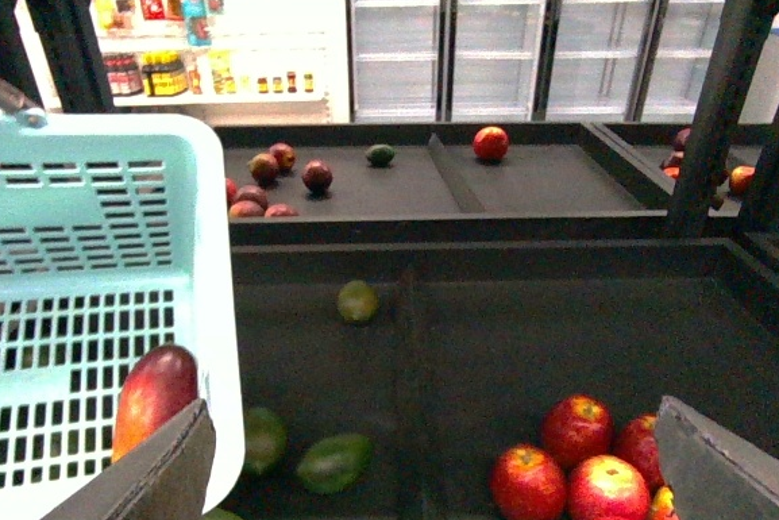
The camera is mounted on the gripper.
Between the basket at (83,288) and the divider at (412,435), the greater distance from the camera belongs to the divider.
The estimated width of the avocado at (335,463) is 58 millimeters.
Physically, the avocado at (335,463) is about 85 millimeters in length.
